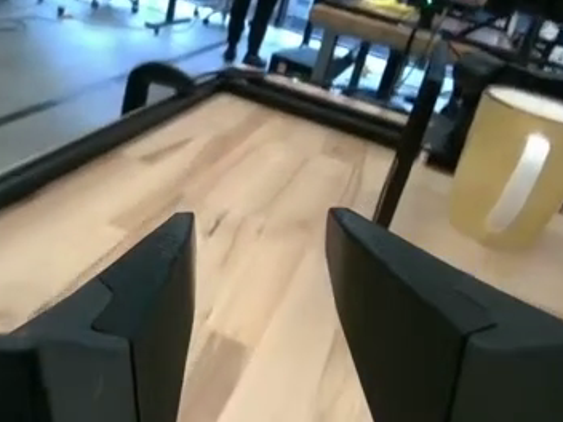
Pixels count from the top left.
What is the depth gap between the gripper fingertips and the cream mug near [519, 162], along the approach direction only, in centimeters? 27.0 centimeters.
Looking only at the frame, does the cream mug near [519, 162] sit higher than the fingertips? Yes.
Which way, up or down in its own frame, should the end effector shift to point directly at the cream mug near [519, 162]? Down.
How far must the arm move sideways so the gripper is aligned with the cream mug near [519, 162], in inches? 8.9 inches to the right.
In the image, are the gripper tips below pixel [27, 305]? No.
